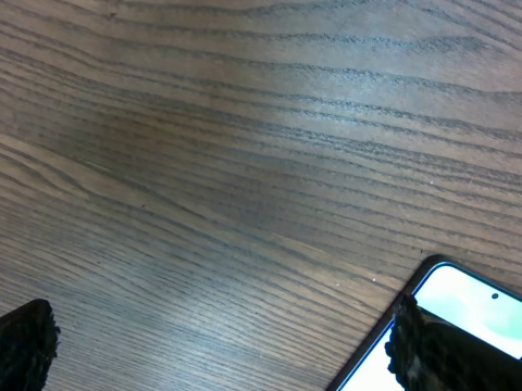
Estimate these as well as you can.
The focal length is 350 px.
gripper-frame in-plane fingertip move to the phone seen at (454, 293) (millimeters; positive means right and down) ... [+116, +52]
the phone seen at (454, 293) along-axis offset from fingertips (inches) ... 3
